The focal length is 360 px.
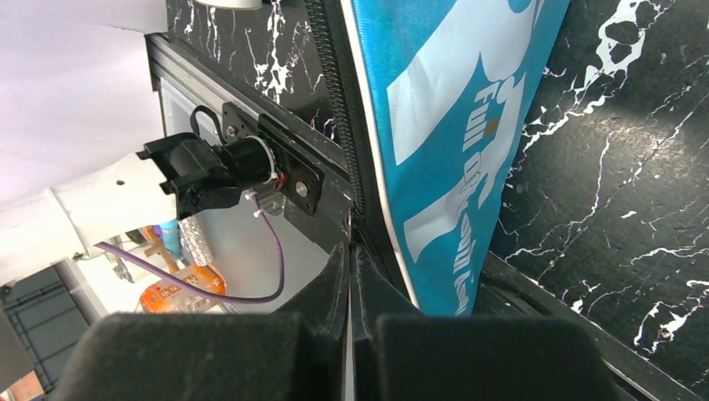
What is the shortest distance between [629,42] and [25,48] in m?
0.662

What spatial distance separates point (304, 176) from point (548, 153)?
27.5 cm

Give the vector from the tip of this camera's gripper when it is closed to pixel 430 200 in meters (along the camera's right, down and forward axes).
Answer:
(0.034, -0.021, 0.009)

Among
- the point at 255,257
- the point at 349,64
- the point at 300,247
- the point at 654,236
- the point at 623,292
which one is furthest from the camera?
the point at 255,257

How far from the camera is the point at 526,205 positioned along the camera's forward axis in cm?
27.6

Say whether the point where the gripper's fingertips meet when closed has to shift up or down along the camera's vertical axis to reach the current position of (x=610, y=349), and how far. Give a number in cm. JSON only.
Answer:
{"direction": "down", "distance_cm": 9.3}

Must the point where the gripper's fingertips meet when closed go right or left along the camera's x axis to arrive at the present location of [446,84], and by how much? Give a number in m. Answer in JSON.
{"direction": "right", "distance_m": 0.035}

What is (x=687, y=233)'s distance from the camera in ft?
0.709

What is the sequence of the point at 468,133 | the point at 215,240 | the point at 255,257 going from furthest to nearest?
1. the point at 215,240
2. the point at 255,257
3. the point at 468,133

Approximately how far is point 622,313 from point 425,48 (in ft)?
0.844

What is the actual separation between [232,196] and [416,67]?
0.352 metres

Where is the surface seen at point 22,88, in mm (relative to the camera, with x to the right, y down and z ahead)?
(-462, -161, 496)

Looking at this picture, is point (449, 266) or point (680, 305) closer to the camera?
point (449, 266)

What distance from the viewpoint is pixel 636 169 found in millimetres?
221

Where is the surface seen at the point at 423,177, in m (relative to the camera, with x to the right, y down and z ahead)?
(0.028, -0.011, 0.148)

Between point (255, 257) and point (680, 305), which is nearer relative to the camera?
point (680, 305)

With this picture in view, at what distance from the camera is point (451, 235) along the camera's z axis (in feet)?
0.614

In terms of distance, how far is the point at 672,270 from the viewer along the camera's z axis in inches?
9.00

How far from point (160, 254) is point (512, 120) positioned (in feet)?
3.008

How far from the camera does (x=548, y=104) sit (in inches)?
9.43

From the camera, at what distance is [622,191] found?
0.230 metres

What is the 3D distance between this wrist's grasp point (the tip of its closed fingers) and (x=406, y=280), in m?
0.033

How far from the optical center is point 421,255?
0.169m

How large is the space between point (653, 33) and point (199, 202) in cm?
39.3

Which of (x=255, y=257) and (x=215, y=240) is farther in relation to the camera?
(x=215, y=240)

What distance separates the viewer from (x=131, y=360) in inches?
1.23

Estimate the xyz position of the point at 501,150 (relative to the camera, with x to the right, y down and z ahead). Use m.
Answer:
(0.086, -0.032, 0.213)
